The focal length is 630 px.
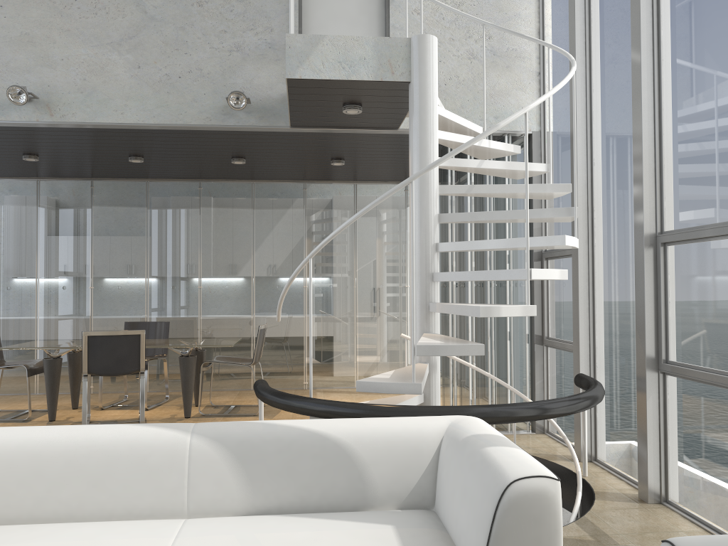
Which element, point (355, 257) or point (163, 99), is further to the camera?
point (355, 257)

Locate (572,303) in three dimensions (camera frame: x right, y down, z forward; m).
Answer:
(1.59, 0.24, 4.82)

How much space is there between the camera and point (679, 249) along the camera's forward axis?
3642 mm

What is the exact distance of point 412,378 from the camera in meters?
3.31

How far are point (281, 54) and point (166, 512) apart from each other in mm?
4080

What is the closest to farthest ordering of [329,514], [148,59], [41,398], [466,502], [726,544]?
[726,544], [466,502], [329,514], [148,59], [41,398]

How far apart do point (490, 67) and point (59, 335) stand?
6.01 meters

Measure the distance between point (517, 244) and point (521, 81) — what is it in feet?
7.95

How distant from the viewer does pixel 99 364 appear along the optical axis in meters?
5.78

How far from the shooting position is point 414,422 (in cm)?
277

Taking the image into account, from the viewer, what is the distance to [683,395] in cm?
360

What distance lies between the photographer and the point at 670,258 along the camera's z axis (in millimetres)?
3734

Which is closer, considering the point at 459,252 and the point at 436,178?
the point at 436,178

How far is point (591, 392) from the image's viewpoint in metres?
3.60

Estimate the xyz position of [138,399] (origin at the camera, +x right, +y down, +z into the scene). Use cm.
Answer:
(-268, 150, 747)

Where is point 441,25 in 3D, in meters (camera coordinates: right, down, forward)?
(0.69, -2.20, 5.60)

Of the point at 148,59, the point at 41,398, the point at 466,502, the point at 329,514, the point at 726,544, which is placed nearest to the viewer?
the point at 726,544

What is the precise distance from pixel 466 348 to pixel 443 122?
2.10 m

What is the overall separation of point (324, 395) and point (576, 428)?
3.59 m

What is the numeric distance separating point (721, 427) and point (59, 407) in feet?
21.2

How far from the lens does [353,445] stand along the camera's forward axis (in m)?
2.66

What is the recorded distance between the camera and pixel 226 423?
8.97 feet

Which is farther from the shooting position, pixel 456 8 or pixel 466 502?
pixel 456 8
